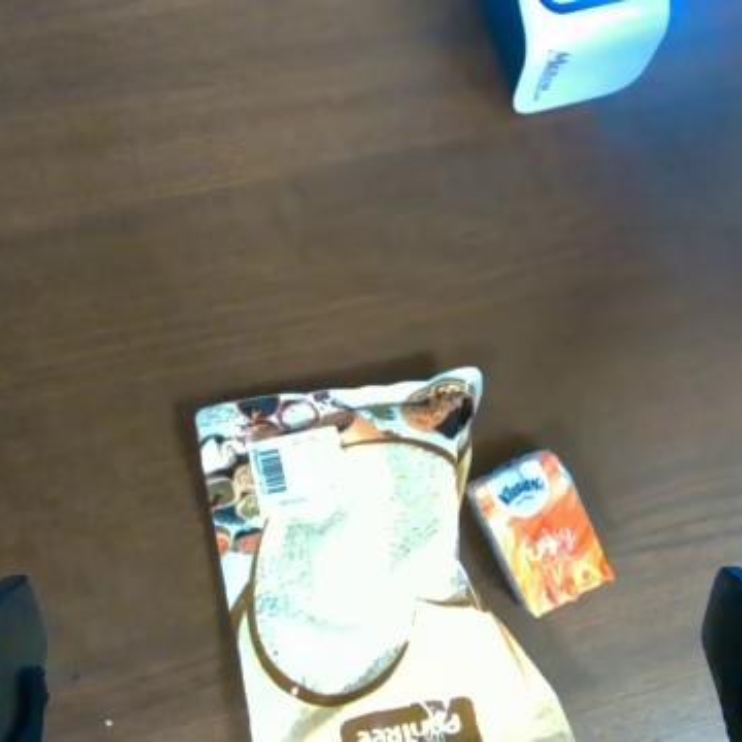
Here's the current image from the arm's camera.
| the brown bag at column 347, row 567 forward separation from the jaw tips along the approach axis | 197 mm |
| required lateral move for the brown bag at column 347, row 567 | Left |
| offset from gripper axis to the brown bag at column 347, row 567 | 17 mm left, then 172 mm down |
